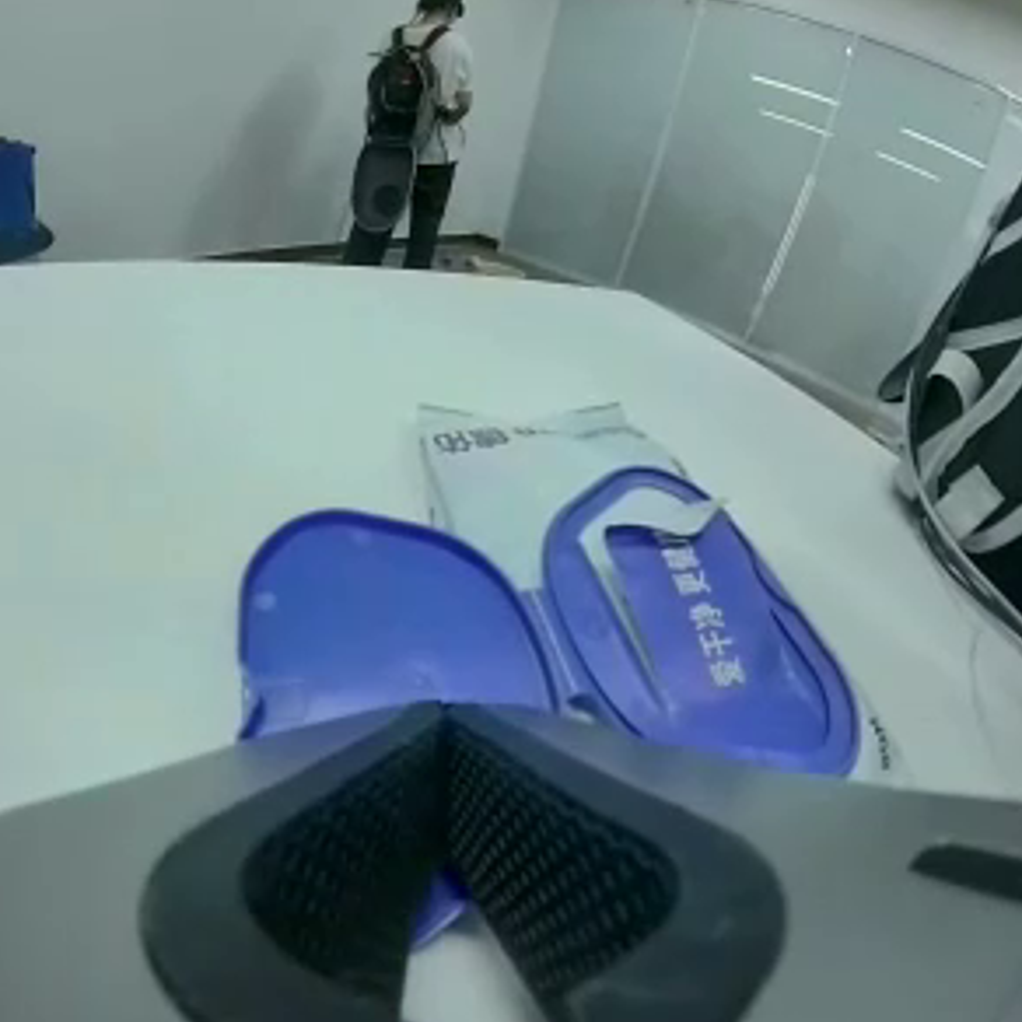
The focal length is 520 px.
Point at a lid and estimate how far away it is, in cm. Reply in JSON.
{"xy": [365, 607], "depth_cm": 14.2}
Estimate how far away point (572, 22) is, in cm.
355.1
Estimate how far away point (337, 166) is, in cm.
300.9
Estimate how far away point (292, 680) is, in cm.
12.8
